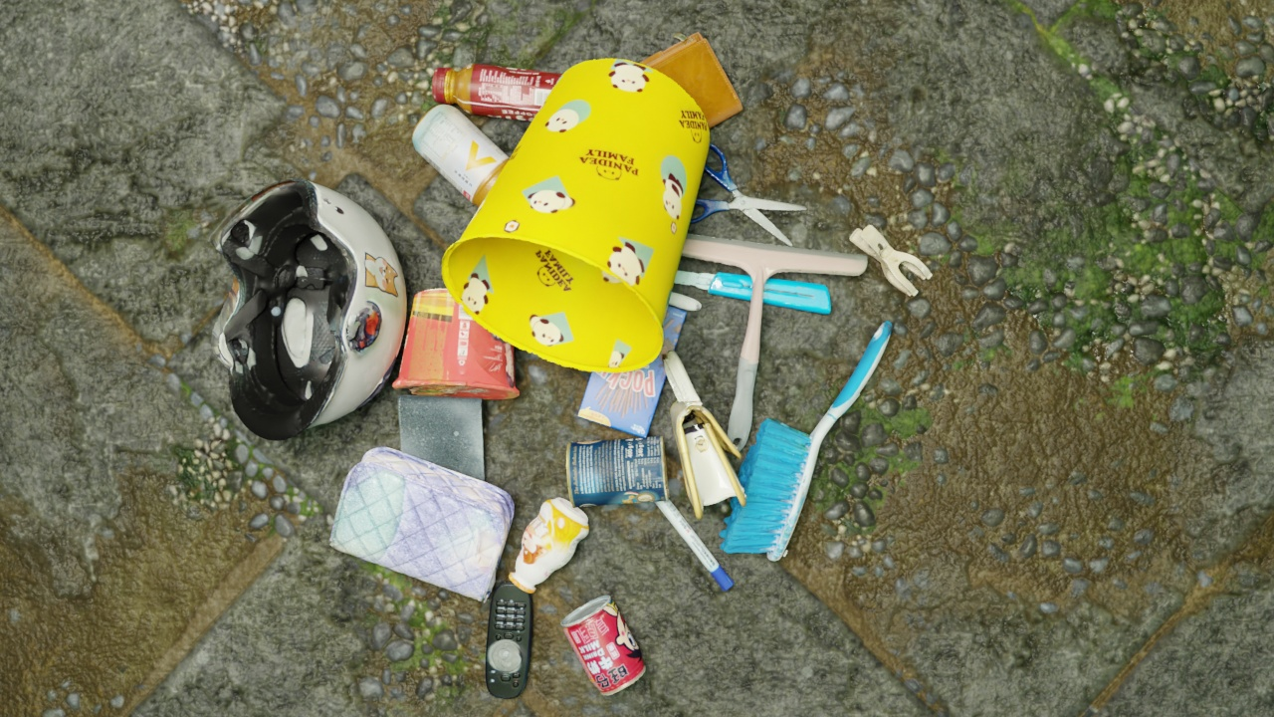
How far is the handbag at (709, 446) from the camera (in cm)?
99.8
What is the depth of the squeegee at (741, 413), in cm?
104.5
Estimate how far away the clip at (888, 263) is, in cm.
105.8
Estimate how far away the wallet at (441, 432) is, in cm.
105.7
